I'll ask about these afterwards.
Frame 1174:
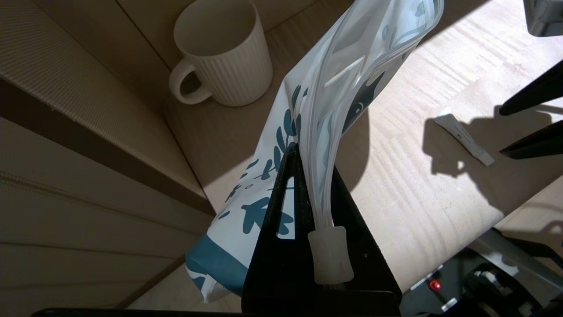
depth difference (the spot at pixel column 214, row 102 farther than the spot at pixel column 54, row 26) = 6 inches
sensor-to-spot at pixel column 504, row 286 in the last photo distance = 29 inches
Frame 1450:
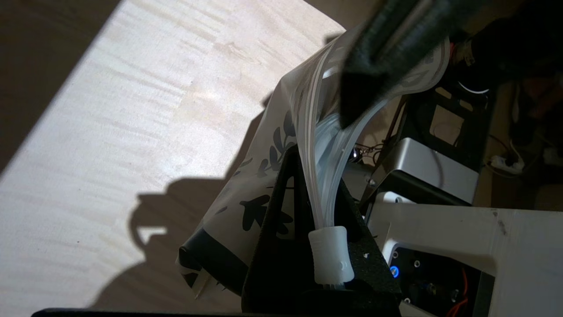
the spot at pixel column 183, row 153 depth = 9 inches
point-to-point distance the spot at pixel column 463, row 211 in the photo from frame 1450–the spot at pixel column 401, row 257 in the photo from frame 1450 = 7 inches
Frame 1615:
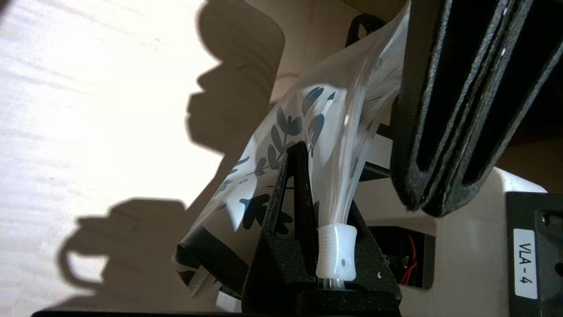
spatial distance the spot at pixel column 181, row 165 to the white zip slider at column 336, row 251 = 8 inches
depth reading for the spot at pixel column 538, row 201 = 7 inches
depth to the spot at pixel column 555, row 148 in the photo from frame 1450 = 54 inches
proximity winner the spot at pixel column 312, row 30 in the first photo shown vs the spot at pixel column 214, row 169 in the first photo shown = the spot at pixel column 214, row 169 in the first photo shown
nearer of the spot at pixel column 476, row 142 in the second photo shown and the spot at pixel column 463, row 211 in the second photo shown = the spot at pixel column 463, row 211 in the second photo shown
